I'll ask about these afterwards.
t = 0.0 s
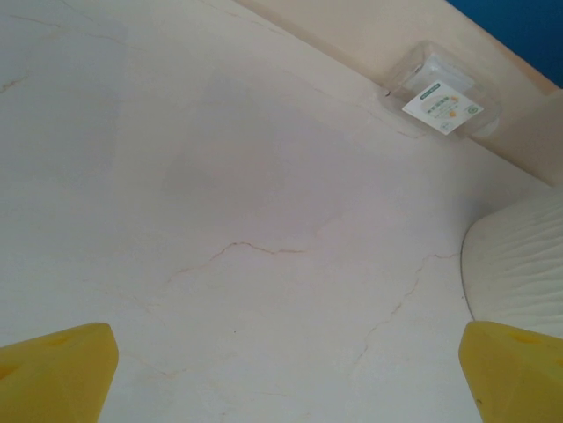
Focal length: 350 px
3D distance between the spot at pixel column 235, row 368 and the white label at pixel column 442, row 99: 0.400 metres
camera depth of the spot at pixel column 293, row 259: 0.321 metres
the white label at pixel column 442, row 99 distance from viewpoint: 0.442 metres
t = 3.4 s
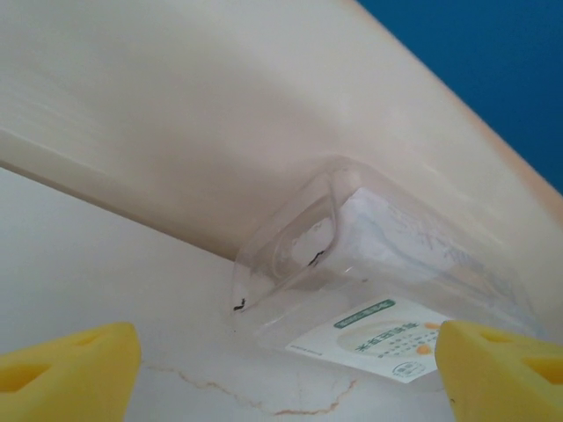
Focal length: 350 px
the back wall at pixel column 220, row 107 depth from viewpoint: 0.126 metres
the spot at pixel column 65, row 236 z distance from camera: 0.137 metres
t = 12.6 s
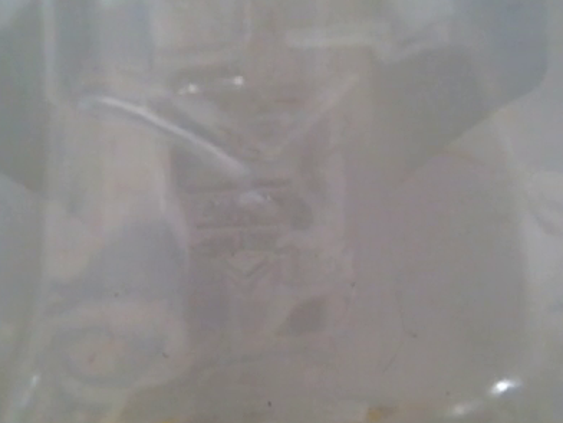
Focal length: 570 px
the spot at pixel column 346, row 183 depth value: 0.150 metres
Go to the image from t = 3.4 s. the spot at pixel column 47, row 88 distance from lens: 0.121 metres
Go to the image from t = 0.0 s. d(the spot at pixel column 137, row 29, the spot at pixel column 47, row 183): 0.178 metres
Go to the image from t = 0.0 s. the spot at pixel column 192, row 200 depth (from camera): 0.295 metres
